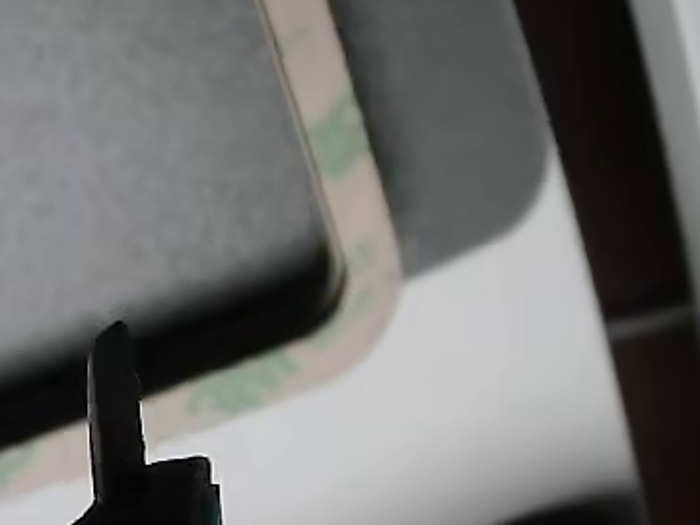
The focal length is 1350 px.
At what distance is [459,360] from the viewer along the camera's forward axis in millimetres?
298

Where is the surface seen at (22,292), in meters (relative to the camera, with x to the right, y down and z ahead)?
(-0.065, 0.006, 0.259)

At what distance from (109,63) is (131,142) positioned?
0.02m

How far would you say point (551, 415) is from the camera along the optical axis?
313 mm

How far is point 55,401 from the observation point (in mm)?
266

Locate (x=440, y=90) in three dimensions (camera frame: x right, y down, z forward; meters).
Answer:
(0.018, -0.034, 0.263)

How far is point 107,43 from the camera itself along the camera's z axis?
241 millimetres

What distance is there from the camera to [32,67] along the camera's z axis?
24.0cm

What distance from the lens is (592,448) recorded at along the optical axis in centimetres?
32.1

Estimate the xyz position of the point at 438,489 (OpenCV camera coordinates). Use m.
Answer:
(0.021, 0.054, 0.314)

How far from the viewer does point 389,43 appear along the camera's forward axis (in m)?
0.26

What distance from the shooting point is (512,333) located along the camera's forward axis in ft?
0.98

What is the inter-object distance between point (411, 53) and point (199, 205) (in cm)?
5.0

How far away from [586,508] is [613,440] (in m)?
0.02

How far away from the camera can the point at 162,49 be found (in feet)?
0.80

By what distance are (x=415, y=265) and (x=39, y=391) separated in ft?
0.27

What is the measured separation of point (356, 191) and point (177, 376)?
1.98 inches
